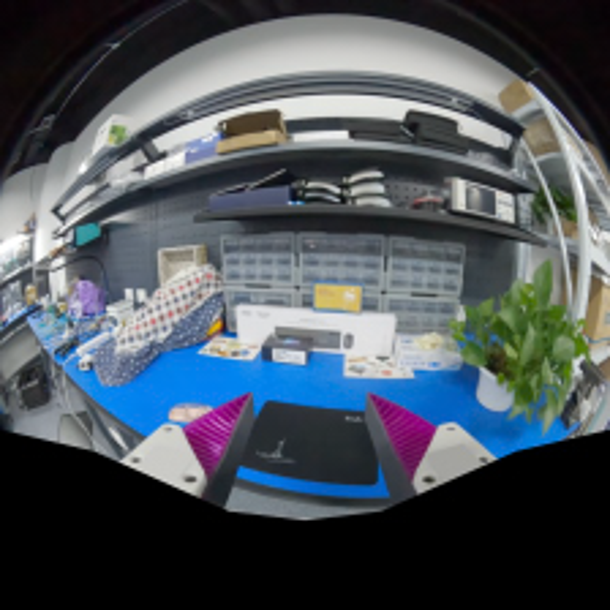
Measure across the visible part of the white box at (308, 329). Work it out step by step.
Actual span ≈ 54.2 cm
Endpoints: (237, 325), (394, 335)
Span in pixels = √((394 - 237)² + (335 - 325)²) = 157 px
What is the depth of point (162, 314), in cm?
73.0
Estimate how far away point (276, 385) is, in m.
0.611
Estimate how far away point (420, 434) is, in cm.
9.5
